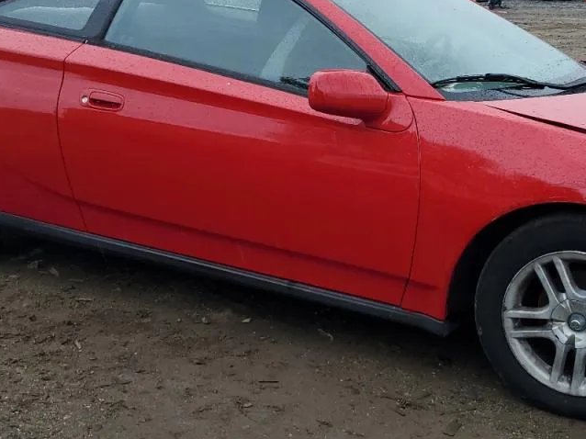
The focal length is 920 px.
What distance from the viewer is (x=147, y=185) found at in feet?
11.8

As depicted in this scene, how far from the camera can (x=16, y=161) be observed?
3.93m

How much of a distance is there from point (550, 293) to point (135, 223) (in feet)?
5.50

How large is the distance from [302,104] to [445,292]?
2.67 ft

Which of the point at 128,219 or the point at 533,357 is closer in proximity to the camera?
the point at 533,357

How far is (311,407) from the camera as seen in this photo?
310 cm

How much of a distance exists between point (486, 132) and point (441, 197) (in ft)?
0.84

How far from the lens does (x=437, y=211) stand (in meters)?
3.02

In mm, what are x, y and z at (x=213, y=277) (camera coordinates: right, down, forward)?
(-306, 227, 3644)

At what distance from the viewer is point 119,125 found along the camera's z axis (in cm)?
358

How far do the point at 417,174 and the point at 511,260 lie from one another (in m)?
0.42

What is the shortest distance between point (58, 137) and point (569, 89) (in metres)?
2.00

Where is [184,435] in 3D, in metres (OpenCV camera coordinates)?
(-0.34, 0.68, 2.94)

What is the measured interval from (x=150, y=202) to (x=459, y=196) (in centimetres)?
127

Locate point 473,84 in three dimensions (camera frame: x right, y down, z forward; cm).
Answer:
(64, -48, 323)

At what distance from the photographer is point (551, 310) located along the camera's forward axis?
116 inches

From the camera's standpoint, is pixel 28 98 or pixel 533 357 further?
pixel 28 98

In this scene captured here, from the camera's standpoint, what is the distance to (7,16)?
403cm

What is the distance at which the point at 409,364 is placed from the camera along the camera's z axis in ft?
11.3

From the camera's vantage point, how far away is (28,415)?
3.07 meters

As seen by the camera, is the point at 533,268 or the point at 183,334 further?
the point at 183,334
